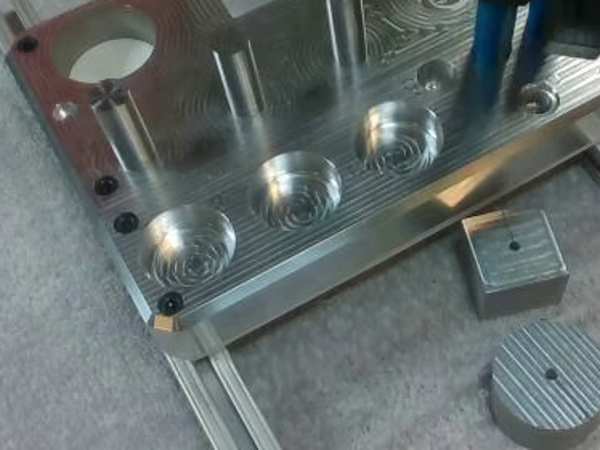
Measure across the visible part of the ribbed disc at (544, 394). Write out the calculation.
True size ≈ 5.5 cm
Edges: (527, 448), (568, 325)
Apparent size = √((568 - 527)² + (448 - 325)²) = 130 px
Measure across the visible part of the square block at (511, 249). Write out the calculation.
True size ≈ 4.6 cm
Edges: (502, 211), (525, 309)
Apparent size = √((525 - 502)² + (309 - 211)²) = 101 px
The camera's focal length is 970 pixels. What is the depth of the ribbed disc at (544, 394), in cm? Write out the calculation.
Depth = focal length × true size / apparent size = 970 × 5.5 / 130 = 41.0 cm
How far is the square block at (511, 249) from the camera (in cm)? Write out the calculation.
Depth = focal length × true size / apparent size = 970 × 4.6 / 101 = 44.2 cm
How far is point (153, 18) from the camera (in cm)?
47.5
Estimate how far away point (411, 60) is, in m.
0.46
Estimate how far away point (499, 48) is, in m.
0.45
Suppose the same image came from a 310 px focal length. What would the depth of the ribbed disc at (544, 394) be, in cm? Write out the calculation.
Depth = focal length × true size / apparent size = 310 × 5.5 / 130 = 13.1 cm
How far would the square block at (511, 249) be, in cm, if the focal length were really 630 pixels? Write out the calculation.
Depth = focal length × true size / apparent size = 630 × 4.6 / 101 = 28.7 cm
